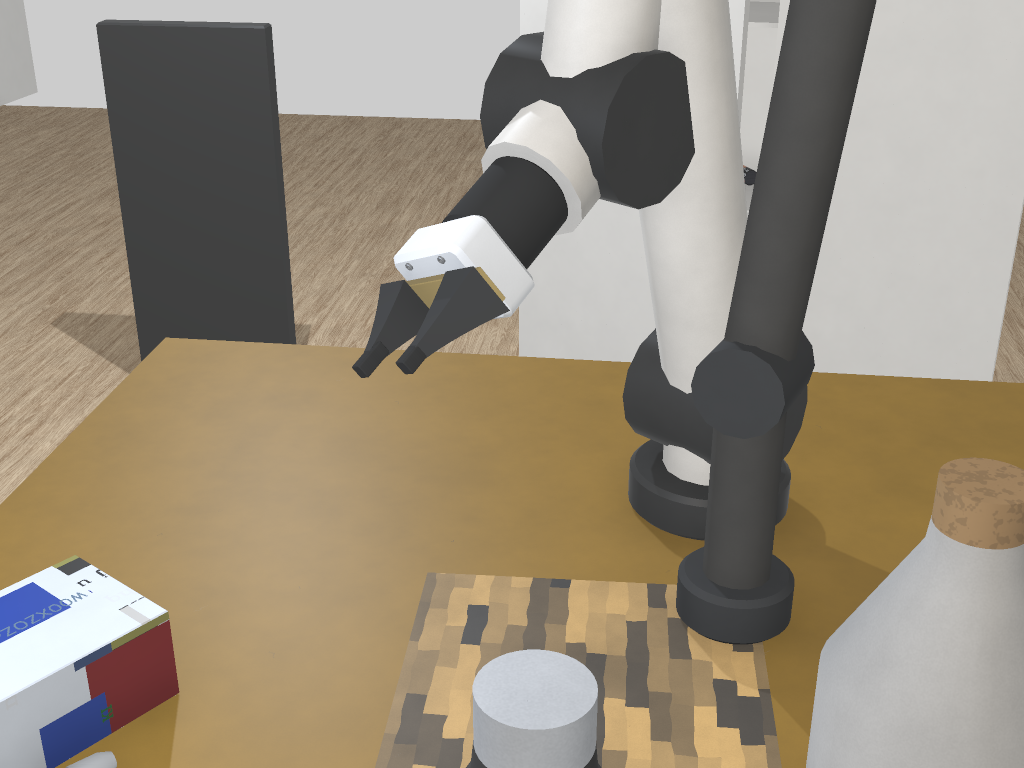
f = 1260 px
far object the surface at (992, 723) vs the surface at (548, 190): the surface at (548, 190)
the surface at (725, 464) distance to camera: 79.3cm
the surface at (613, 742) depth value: 74.2cm
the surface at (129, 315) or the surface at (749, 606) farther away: the surface at (129, 315)
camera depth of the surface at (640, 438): 109.7cm
